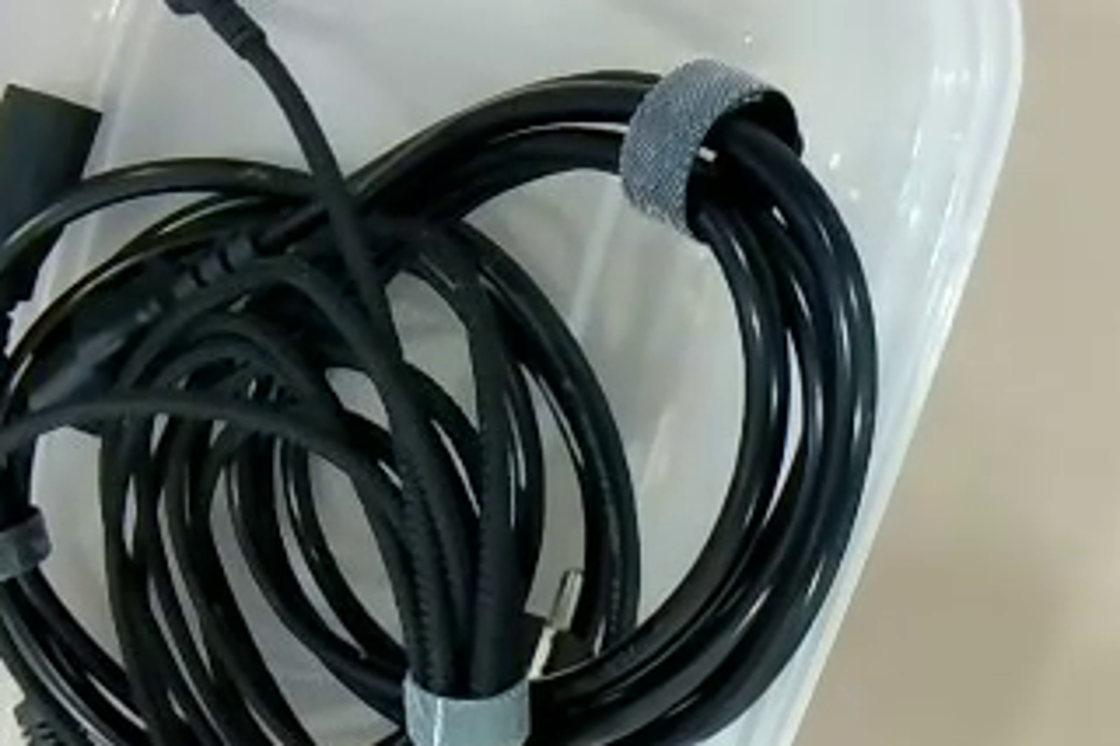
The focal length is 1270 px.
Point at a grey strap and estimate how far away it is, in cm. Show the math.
Position in the image: (673, 120)
Opposite edges: (628, 192), (766, 84)
Span in the image = sqrt((766 - 628)^2 + (192 - 84)^2) = 175 px
Physical span ≈ 2.3 cm
Distance = focal length * physical span / span in the image = 1270 * 2.3 / 175 = 16.7 cm
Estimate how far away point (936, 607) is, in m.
0.294
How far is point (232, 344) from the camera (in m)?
0.228
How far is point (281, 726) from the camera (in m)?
0.271
